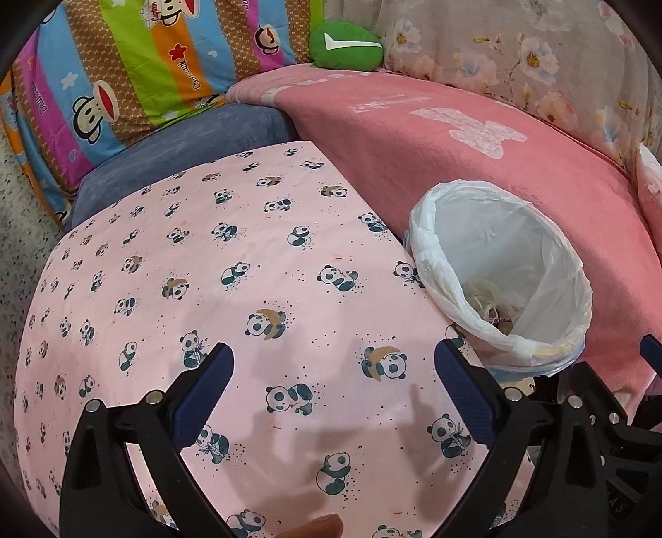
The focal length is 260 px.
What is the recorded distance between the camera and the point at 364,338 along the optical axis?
19.8 centimetres

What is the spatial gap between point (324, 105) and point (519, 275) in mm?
548

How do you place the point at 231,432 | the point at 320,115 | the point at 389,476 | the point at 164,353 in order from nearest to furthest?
the point at 389,476 < the point at 231,432 < the point at 164,353 < the point at 320,115

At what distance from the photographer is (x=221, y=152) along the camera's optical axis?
60.3cm

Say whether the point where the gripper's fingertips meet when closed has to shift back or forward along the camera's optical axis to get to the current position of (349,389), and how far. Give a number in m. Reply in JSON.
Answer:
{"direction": "forward", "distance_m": 0.042}

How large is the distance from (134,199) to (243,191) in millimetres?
256

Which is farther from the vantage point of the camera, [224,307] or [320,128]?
[320,128]

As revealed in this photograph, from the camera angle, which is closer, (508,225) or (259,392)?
(259,392)

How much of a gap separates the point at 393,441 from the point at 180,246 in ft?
0.987

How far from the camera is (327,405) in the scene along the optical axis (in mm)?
165

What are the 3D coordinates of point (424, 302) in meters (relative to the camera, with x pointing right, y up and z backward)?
(0.083, -0.030, -0.215)

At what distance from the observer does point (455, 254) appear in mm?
386

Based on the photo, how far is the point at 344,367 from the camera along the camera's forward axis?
18.3cm

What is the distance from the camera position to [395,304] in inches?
8.50

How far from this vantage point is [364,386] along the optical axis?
0.173 metres

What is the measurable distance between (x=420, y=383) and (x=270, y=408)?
11.4cm

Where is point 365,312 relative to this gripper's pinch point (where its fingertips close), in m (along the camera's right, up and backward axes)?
(0.029, -0.002, -0.082)

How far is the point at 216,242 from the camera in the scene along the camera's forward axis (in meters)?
0.277

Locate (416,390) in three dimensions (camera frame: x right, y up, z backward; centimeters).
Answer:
(6.3, -9.0, -16.7)

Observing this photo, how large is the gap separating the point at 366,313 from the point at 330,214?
137 mm

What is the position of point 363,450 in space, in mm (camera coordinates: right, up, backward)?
(22, -125, -142)

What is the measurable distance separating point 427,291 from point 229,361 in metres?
0.179

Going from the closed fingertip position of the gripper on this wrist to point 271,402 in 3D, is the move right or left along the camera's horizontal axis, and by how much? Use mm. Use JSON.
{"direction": "left", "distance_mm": 45}

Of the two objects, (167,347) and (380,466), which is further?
(167,347)

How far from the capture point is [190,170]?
0.413 meters

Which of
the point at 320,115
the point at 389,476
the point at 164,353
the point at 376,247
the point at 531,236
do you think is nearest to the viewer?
the point at 389,476

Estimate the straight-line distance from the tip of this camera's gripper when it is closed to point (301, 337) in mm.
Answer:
77
